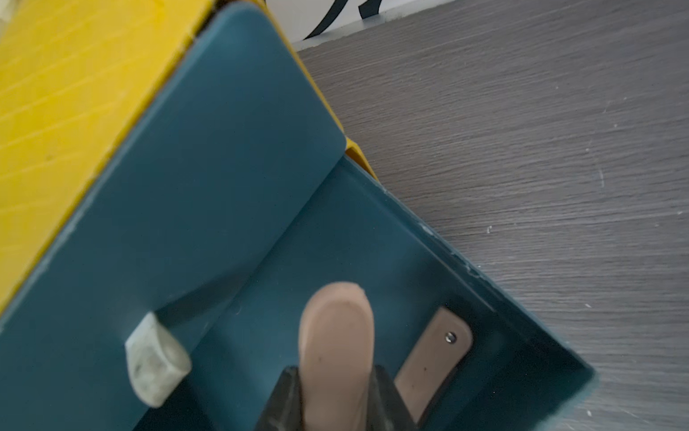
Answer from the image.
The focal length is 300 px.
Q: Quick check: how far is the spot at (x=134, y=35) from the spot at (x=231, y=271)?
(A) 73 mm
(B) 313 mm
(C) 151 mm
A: (A) 73 mm
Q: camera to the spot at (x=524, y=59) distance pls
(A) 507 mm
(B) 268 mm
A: (B) 268 mm
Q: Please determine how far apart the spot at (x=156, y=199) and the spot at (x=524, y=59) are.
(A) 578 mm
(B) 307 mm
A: (B) 307 mm
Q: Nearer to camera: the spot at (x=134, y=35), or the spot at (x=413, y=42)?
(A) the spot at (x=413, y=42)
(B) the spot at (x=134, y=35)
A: (B) the spot at (x=134, y=35)
